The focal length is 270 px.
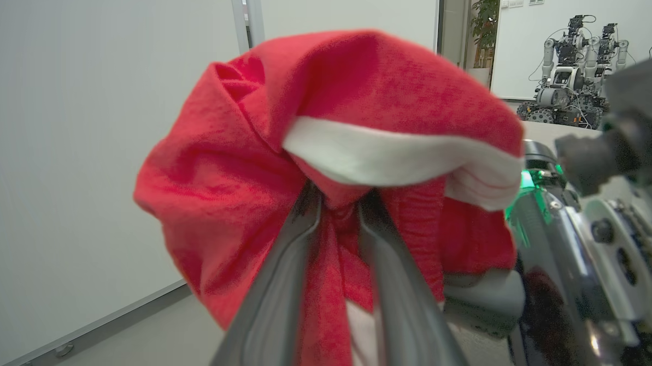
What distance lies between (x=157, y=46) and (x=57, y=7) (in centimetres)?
17.5

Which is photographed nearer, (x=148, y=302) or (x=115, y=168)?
(x=115, y=168)

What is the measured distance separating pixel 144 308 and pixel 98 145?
49.7cm

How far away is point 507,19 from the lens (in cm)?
315.6

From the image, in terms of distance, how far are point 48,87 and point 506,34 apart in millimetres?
4301

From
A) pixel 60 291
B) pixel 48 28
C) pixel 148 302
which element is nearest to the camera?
pixel 48 28

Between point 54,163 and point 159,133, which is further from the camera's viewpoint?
point 159,133

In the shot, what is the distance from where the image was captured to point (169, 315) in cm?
75.2

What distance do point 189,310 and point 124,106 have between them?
0.566 m

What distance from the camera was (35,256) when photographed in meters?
0.537

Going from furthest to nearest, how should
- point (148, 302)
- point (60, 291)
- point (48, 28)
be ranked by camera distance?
point (148, 302)
point (60, 291)
point (48, 28)

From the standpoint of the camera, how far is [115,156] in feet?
1.922

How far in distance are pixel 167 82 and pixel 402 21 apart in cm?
96.7

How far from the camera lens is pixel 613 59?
217.9 cm

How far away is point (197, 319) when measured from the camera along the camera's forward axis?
0.731 meters

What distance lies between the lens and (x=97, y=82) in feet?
1.730

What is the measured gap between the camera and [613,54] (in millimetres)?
2171

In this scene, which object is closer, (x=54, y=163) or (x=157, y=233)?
(x=54, y=163)

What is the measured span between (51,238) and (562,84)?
10.148 feet

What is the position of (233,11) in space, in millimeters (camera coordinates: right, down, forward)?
(-238, -445, 661)

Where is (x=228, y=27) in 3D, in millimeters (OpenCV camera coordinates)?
(-252, -404, 665)

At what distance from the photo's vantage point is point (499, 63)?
334.0 cm

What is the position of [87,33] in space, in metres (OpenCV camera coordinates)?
(-0.469, -0.295, 0.493)
